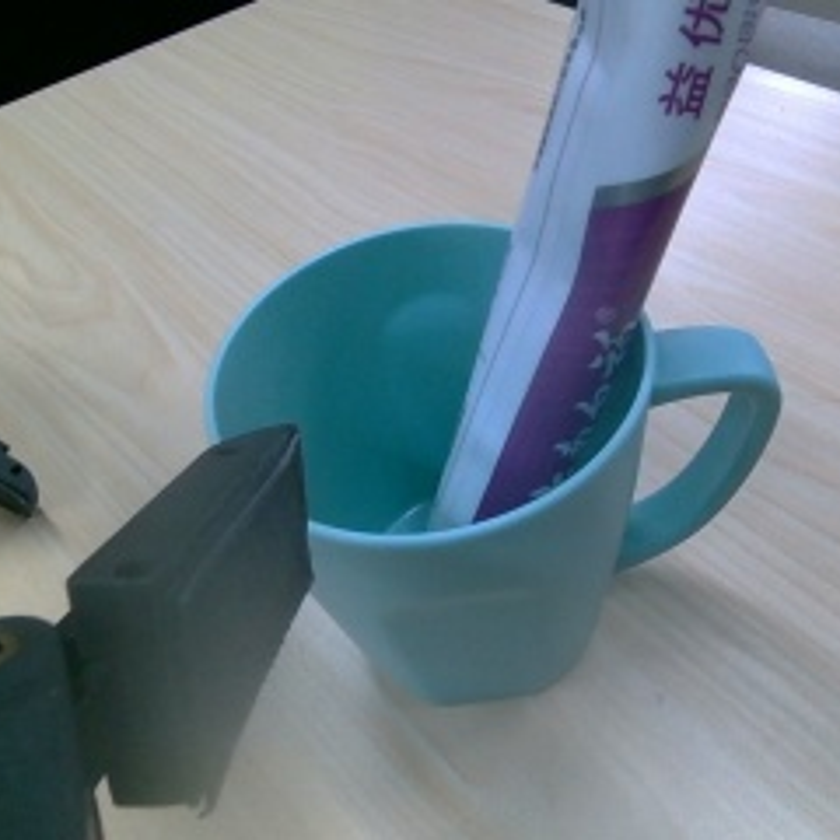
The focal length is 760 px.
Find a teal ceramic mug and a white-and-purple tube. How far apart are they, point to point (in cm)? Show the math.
Teal ceramic mug: at (463, 603), depth ≈ 14.6 cm
White-and-purple tube: at (656, 64), depth ≈ 11.6 cm
Difference across the image ≈ 9.5 cm
Depth difference = 14.6 - 11.6 = 3.0 cm
Straight-line distance = sqrt(difference across the image^2 + depth difference^2) = sqrt(9.5^2 + 3.0^2) = 10.0 cm
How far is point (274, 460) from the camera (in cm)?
8.7
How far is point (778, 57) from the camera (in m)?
1.74
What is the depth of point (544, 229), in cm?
13.8
